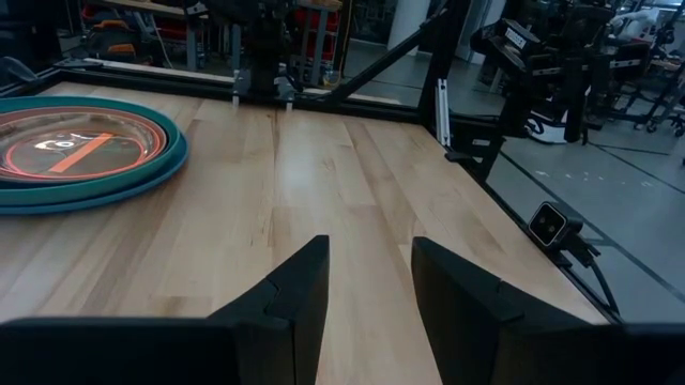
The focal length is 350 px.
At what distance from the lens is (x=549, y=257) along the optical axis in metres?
0.425

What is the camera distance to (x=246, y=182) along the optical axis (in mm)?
440

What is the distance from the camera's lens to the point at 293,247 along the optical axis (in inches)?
13.88

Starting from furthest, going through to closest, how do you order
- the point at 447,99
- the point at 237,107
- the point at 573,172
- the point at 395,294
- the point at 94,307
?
the point at 573,172 > the point at 447,99 > the point at 237,107 > the point at 395,294 > the point at 94,307

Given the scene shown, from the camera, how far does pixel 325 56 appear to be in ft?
9.230

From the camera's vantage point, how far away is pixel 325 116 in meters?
0.719

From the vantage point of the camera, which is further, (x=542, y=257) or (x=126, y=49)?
(x=126, y=49)

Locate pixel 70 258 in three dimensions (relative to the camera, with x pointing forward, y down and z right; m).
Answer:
(0.288, 0.052, -0.232)

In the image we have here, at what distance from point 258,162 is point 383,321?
0.298m

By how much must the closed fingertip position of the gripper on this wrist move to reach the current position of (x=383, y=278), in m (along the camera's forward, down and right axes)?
(0.228, 0.061, 0.027)

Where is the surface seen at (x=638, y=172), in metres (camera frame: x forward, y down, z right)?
(3.347, -0.228, 2.865)

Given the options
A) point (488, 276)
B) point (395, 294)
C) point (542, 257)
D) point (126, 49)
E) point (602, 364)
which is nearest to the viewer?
point (602, 364)

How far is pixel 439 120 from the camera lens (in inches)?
28.30

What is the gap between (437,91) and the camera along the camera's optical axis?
747 mm

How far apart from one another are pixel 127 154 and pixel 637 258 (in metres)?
2.572

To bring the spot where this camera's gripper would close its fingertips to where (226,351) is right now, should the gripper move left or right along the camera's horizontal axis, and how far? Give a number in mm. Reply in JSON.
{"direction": "left", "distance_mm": 22}

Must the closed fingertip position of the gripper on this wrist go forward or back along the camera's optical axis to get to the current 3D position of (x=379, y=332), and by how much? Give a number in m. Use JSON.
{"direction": "forward", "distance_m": 0.174}

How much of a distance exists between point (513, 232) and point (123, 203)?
46.9cm

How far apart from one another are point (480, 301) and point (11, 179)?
40.3 cm

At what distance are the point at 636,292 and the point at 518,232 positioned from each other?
1.843 meters

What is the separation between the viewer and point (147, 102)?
60.5 cm

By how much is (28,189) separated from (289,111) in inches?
18.09

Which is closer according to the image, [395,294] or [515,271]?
[395,294]

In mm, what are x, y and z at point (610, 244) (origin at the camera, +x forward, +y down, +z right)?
(2096, 296, 1623)

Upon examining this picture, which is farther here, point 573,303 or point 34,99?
point 34,99

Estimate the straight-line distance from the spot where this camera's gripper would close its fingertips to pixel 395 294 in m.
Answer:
0.228

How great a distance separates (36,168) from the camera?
34.1cm
